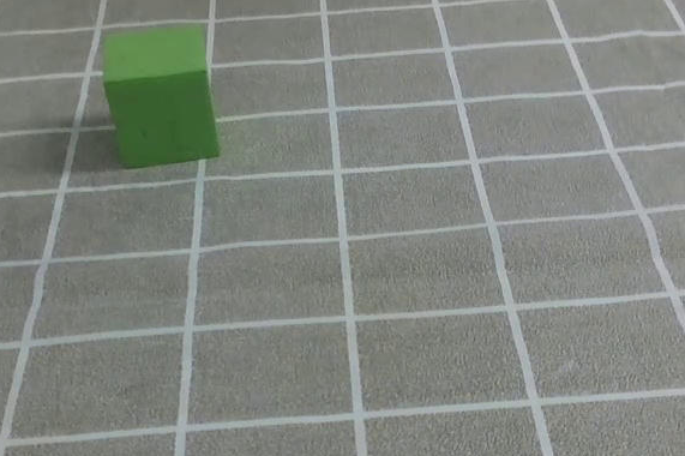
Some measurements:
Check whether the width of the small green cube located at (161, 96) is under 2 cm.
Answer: no
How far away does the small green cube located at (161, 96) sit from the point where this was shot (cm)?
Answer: Roughly 35.3 cm.
